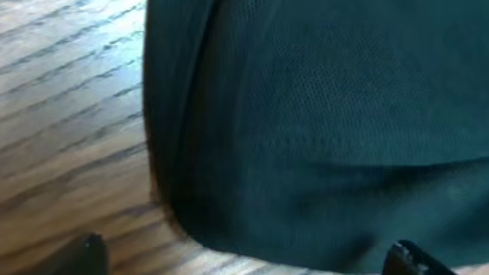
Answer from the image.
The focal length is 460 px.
In the gripper's camera frame, the direction toward the dark fabric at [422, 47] is up.
